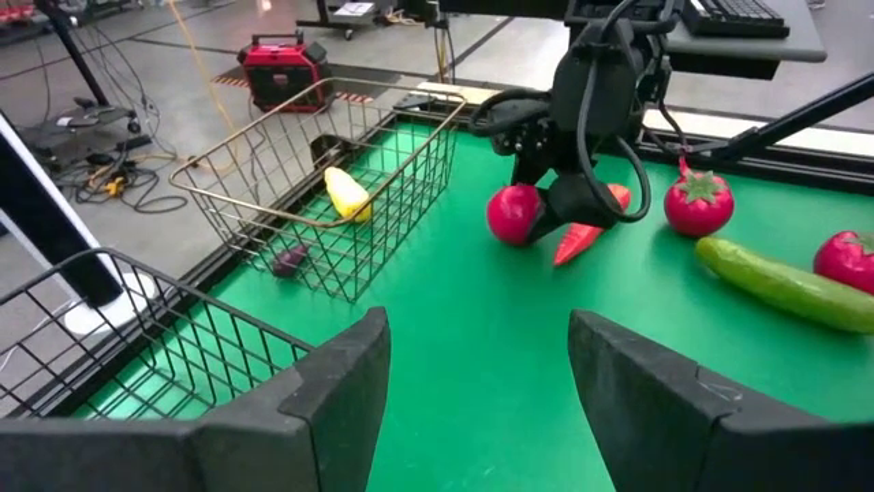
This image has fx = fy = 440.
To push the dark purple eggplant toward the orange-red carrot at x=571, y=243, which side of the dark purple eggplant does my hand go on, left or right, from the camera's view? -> Left
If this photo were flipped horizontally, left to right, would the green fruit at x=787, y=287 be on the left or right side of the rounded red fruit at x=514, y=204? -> Left
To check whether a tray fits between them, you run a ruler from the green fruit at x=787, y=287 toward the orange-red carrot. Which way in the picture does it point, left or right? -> Left
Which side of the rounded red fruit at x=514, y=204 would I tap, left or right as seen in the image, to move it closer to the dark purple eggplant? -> Right
